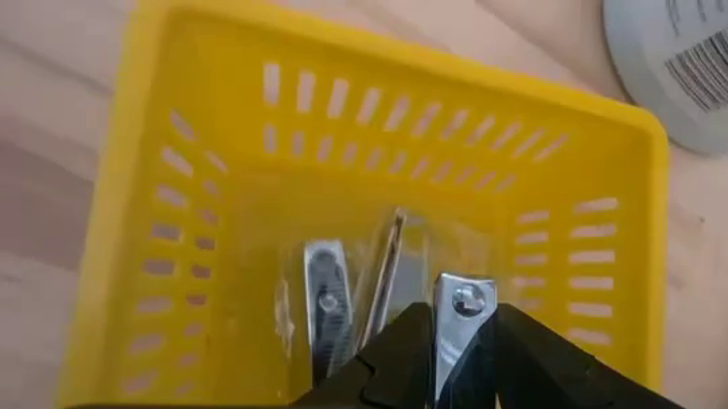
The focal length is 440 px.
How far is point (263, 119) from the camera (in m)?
0.105
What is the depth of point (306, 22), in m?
0.080
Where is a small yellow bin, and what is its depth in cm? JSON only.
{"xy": [202, 160], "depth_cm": 9.9}
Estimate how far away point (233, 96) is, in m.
0.094
